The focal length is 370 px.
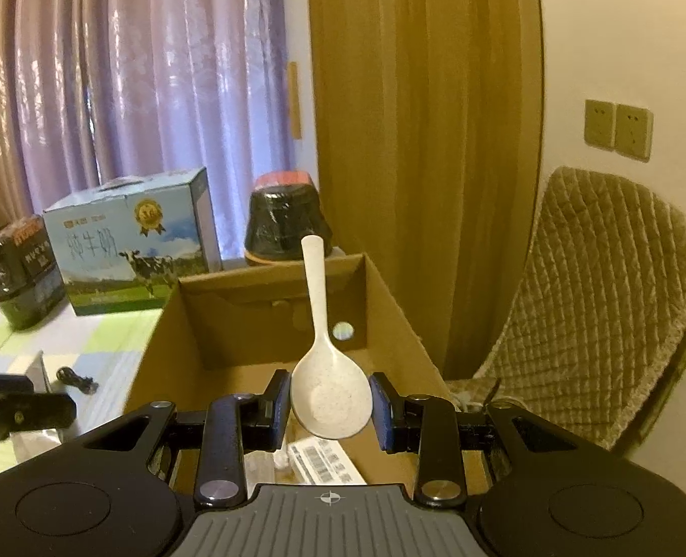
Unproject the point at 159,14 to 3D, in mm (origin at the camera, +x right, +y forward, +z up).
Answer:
(-700, 1086, 1043)

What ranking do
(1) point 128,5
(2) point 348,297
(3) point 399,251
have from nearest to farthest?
(2) point 348,297 → (3) point 399,251 → (1) point 128,5

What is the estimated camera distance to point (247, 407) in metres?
0.098

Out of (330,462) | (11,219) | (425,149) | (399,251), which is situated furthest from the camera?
(11,219)

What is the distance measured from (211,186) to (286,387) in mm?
1439

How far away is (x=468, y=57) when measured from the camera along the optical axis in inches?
24.80

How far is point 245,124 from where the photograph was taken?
1.327 m

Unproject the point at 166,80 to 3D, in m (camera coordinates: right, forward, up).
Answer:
(-0.682, 1.219, 0.783)

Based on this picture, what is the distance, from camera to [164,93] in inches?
48.92

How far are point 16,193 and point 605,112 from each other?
2025 millimetres

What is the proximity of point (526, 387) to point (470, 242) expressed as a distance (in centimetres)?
34.5

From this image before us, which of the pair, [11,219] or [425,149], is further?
[11,219]

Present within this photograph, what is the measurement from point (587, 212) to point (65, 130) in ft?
5.778

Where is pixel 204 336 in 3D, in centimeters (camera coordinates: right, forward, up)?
(-16.1, 41.9, -6.8)

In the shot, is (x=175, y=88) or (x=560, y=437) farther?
(x=175, y=88)

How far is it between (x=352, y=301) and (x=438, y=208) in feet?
1.375

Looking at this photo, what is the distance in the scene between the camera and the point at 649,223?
429 mm

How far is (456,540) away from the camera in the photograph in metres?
0.044

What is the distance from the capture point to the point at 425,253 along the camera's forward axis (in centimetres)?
80.7

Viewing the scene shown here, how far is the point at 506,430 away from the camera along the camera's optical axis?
0.075 metres

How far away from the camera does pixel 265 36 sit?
1192 mm

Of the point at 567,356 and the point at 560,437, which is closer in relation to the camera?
the point at 560,437

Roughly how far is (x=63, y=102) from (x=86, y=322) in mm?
1208
